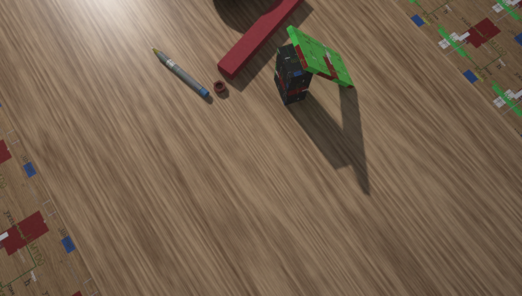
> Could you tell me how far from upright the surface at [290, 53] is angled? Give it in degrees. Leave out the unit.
90
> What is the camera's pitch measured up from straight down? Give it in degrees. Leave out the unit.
16
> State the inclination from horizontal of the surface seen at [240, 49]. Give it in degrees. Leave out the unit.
0
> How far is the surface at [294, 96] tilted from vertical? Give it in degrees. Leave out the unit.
0
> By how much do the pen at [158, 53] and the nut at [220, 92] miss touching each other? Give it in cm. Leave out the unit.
0.7
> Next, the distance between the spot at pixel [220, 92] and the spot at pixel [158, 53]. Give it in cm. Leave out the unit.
11.0
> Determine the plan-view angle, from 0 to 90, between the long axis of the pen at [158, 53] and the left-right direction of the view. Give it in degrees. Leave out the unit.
42
